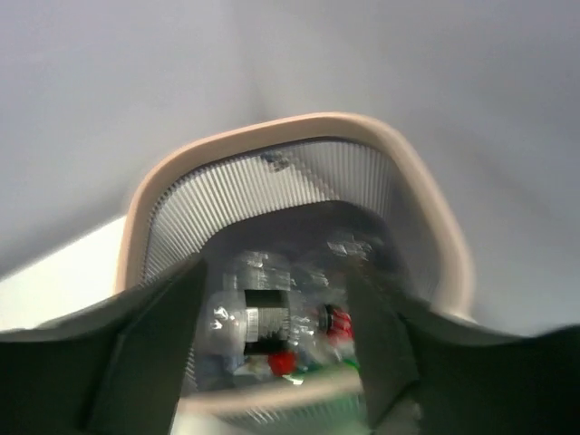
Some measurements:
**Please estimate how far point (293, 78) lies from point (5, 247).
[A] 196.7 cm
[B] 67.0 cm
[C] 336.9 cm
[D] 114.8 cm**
[B]

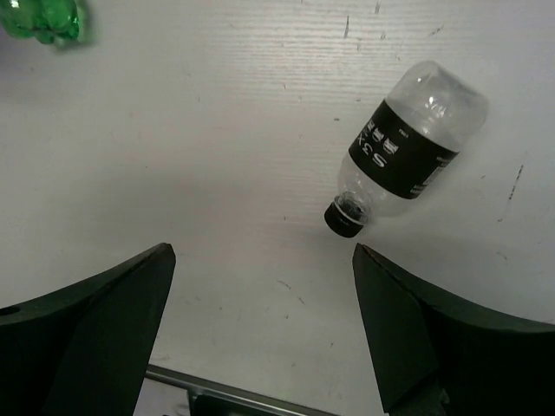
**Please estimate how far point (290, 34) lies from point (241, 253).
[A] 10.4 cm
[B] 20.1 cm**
[B]

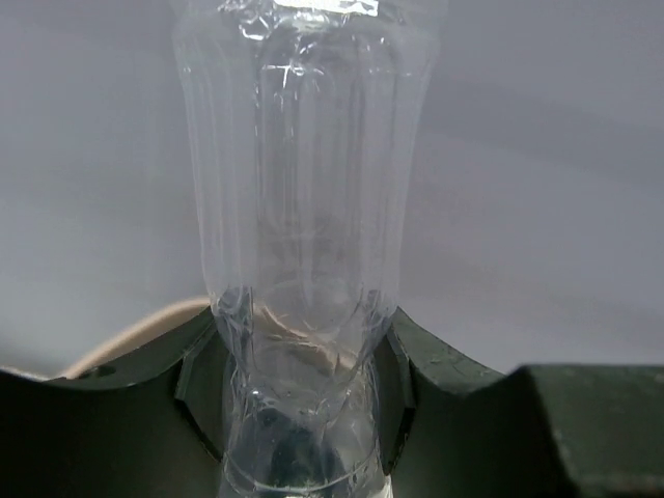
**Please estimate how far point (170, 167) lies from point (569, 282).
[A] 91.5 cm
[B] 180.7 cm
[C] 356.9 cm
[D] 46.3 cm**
[D]

